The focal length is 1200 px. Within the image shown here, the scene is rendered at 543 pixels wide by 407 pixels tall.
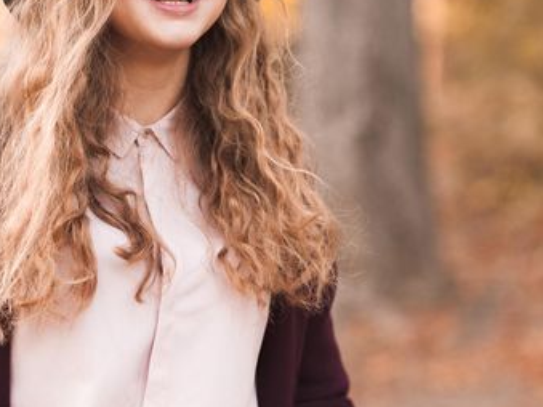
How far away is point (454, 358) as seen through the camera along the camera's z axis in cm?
772

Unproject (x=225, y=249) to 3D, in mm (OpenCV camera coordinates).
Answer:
(-94, 92, 2424)

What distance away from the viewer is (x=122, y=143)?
2.45 m

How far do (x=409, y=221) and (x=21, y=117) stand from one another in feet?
21.6

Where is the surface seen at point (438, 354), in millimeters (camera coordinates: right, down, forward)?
(1077, 978, 7800)

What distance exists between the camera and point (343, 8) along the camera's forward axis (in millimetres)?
8618

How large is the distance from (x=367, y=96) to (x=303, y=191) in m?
6.01

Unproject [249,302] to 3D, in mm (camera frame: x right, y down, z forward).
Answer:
(-45, 199, 2429)

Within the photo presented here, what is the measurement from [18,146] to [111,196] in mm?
211

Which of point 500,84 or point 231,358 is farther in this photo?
point 500,84

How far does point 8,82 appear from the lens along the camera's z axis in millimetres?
2438

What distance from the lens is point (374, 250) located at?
862 centimetres

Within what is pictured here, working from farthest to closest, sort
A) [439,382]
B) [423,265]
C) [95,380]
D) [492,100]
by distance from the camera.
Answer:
[492,100] > [423,265] > [439,382] > [95,380]

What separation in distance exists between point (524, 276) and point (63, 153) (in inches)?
314

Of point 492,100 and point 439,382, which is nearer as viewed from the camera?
point 439,382

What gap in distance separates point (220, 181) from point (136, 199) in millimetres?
203

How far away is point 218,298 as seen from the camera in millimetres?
2384

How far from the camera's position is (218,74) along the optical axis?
2.66m

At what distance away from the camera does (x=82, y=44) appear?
92.7 inches

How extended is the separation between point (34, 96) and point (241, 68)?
48 cm

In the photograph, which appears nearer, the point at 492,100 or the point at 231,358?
the point at 231,358

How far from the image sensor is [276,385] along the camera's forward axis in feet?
8.29

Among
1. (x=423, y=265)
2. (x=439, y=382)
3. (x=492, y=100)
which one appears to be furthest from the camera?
(x=492, y=100)
